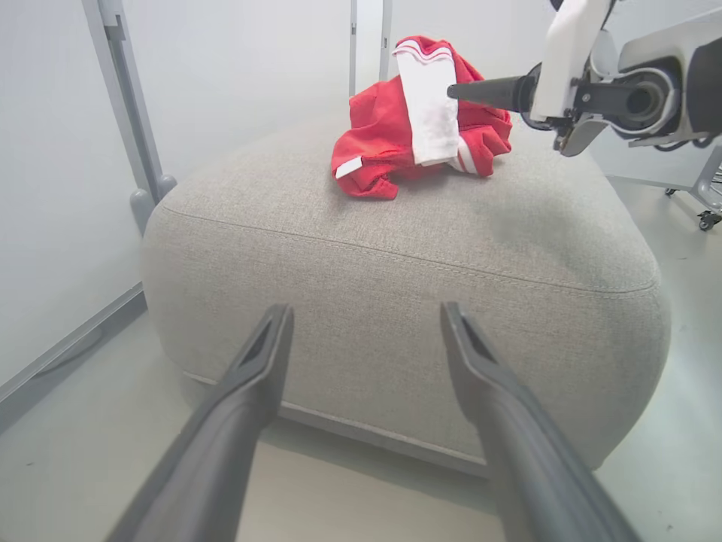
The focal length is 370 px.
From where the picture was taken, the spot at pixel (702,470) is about 48.6 cm away.
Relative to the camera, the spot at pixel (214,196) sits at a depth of 39.7 cm.
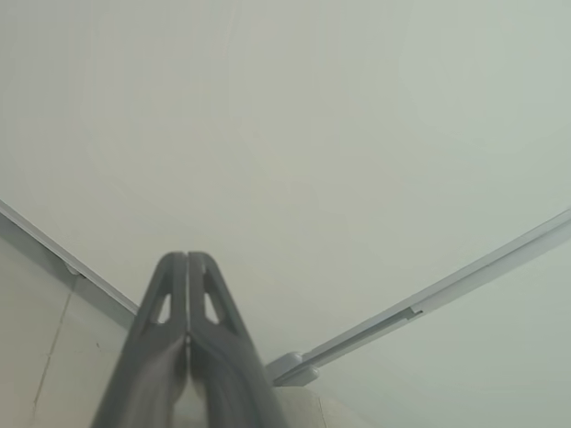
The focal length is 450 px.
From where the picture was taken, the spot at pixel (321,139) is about 74.8 cm away.
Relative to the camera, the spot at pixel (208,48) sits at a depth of 63.1 cm.
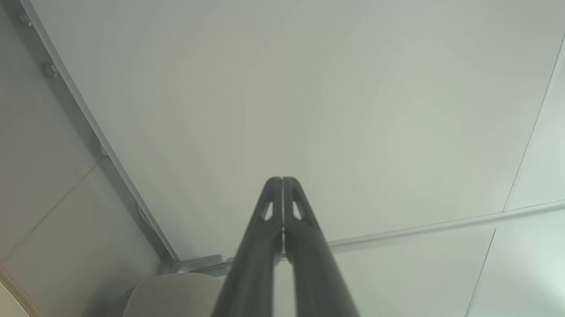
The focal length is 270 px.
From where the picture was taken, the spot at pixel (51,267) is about 55.4 cm away.
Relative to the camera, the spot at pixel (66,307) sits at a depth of 56.9 cm.
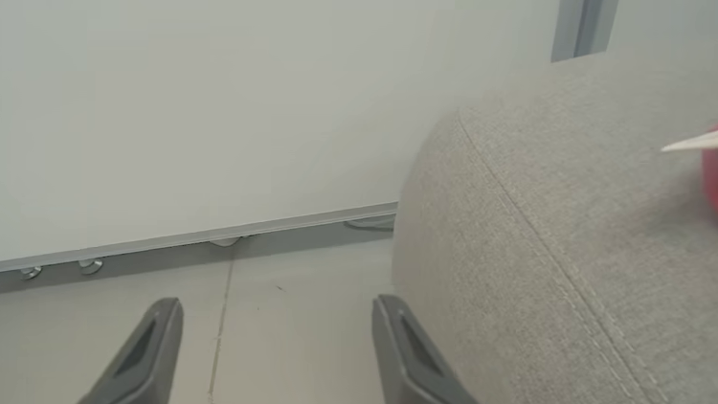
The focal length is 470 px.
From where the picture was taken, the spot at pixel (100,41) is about 54.0 cm away.
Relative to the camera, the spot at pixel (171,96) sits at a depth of 59.0 cm.
